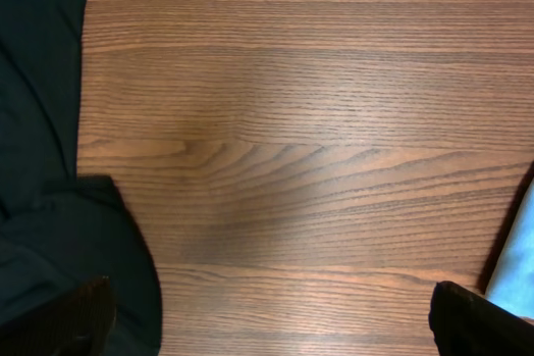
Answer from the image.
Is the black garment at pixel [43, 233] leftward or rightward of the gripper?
Easy: left.
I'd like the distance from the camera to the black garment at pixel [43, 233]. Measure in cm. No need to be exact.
32 centimeters, roughly.
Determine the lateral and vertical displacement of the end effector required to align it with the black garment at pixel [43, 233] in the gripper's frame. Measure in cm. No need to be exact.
Move the gripper 22 centimeters left and 11 centimeters down.
